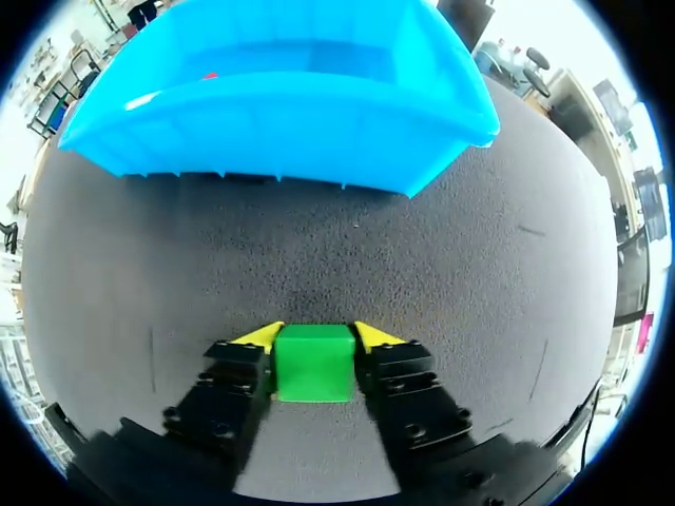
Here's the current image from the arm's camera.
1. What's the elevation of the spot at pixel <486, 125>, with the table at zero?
around 7.0 centimetres
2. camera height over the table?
around 11.0 centimetres
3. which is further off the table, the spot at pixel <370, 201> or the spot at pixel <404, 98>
the spot at pixel <404, 98>
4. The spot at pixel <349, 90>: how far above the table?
around 6.9 centimetres
